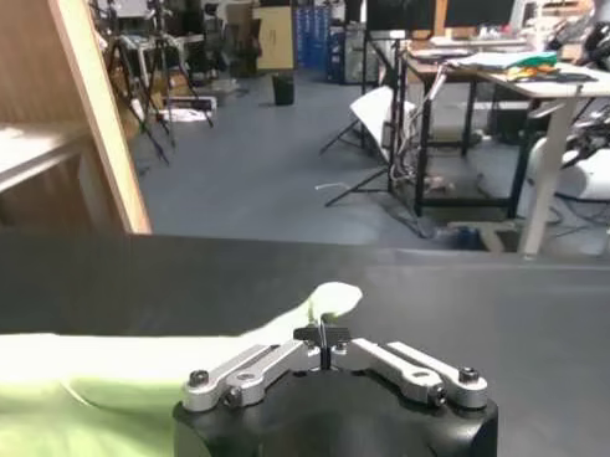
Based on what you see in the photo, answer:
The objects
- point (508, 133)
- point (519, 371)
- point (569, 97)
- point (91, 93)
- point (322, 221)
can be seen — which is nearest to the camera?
point (519, 371)

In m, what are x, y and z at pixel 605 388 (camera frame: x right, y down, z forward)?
(0.206, 0.110, 0.278)

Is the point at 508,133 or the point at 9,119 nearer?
the point at 9,119

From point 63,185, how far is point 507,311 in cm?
138.1

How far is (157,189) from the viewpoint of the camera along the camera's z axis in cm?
280.5

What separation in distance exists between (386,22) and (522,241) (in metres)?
1.109

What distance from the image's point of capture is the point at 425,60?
211.3 cm

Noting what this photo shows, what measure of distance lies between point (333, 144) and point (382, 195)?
1.144 metres

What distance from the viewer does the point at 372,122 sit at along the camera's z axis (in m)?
2.942

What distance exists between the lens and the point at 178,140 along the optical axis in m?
3.785

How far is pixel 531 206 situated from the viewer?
146.9 cm

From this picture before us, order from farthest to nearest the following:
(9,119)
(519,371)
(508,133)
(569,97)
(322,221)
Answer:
(508,133) > (322,221) > (9,119) > (569,97) > (519,371)

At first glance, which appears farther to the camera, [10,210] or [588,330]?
[10,210]

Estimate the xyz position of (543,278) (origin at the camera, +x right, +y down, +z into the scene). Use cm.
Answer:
(22.5, 4.8, 38.6)

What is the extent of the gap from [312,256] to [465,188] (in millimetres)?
2343

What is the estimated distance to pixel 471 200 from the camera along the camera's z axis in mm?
2238

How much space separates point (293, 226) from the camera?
2223 millimetres

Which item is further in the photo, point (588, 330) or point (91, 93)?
point (91, 93)

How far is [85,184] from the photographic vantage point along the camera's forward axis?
114.5cm

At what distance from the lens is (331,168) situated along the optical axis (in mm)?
2973

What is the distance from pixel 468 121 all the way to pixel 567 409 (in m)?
3.110

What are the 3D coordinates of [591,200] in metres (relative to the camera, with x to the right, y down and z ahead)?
(1.570, -0.152, 2.238)

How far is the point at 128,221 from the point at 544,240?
71.62 inches
